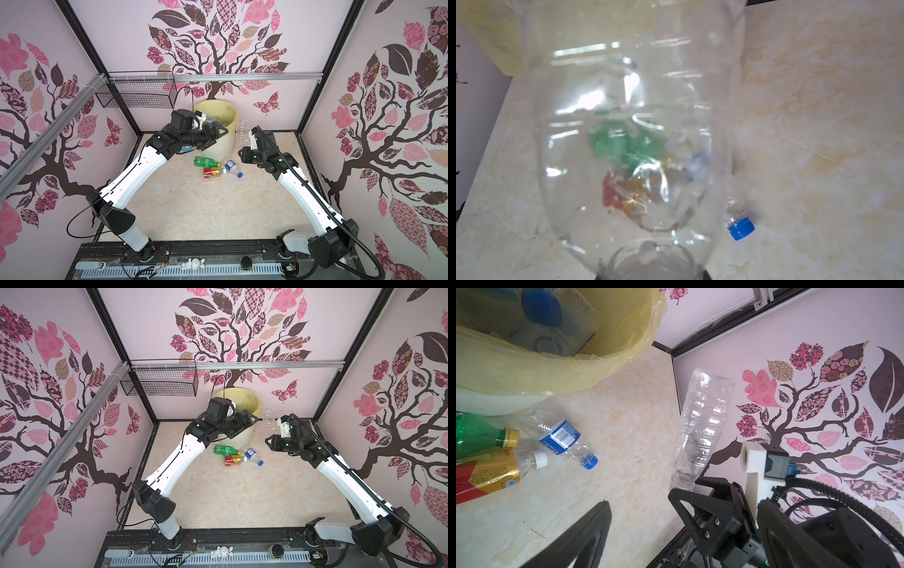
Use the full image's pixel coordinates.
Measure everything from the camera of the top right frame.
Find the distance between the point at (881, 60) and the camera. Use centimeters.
36.3 centimeters
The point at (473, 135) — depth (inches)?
24.9 inches
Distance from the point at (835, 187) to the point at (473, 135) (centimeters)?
85.3 centimeters
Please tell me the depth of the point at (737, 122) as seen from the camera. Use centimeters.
39.9 centimeters
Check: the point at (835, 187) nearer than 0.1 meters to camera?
No
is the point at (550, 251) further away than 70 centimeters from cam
No
